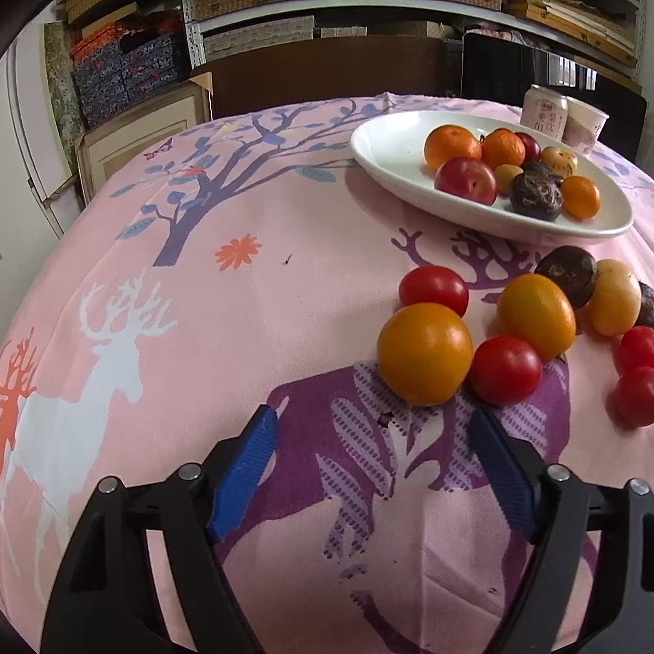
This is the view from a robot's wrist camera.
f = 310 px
**Question:** Put a dot at the midpoint of the orange fruit at pixel 423,343 and the yellow fruit at pixel 614,307: is the orange fruit at pixel 423,343 to the dot's right or left?
**Answer:** left

**Question:** Which edge of the image, left or right, should be trimmed inward to remove the orange fruit at pixel 423,343 while keeping the dark wrinkled fruit at pixel 569,266?
**Answer:** left

